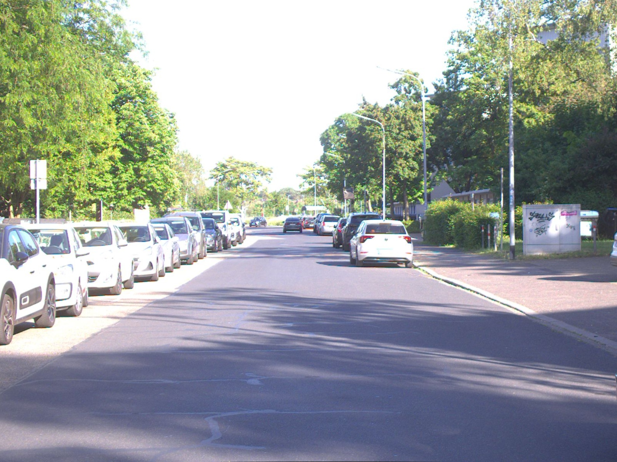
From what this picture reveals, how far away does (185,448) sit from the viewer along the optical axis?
8483 mm

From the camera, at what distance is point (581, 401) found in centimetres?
1089

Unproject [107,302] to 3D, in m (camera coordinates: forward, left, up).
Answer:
(23.90, 3.63, -1.28)

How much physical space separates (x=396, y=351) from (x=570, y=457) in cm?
623

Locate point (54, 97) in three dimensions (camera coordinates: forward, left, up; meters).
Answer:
(38.44, 7.37, 3.85)

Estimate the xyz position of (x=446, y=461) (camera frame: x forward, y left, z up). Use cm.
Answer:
(817, -85, -142)

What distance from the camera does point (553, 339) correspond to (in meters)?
16.2

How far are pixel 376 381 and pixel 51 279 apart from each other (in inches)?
280

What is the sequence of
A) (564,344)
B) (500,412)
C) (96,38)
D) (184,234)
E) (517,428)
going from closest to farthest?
(517,428) < (500,412) < (564,344) < (184,234) < (96,38)

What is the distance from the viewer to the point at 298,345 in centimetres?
1545

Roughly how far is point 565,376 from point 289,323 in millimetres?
6483

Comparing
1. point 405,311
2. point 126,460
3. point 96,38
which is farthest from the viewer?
point 96,38

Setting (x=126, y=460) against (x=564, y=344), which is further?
(x=564, y=344)

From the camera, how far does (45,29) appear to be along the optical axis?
37.2m

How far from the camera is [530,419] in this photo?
32.7 feet

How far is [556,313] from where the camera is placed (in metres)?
20.6

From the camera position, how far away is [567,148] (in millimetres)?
64518

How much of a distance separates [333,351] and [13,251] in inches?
179

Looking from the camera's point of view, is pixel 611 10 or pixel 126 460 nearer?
pixel 126 460

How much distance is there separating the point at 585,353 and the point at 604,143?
46455 millimetres

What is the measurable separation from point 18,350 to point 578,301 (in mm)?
11026

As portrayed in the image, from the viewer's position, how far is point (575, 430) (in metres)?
9.45

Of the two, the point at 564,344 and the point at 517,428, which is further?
the point at 564,344
